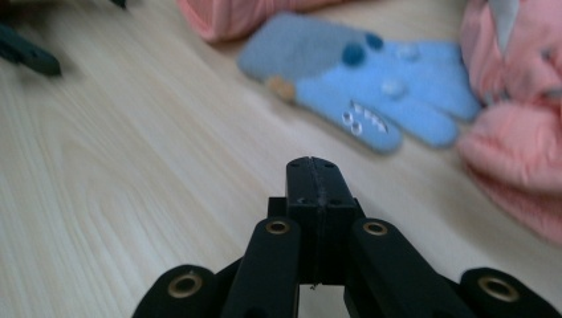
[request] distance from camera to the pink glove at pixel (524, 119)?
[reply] 4.2 inches
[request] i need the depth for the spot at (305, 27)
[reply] 7.3 inches
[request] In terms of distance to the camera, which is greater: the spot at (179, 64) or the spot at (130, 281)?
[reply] the spot at (179, 64)
